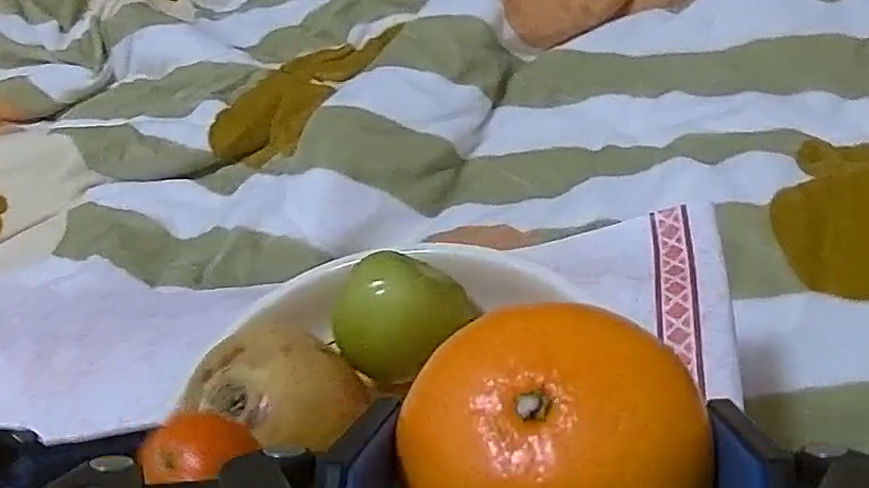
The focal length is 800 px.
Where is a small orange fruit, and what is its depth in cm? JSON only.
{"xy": [552, 433], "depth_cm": 11.3}
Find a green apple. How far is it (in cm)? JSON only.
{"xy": [399, 308], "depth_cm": 28.7}
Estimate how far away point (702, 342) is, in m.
0.313
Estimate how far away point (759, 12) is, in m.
0.743
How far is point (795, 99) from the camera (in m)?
0.662
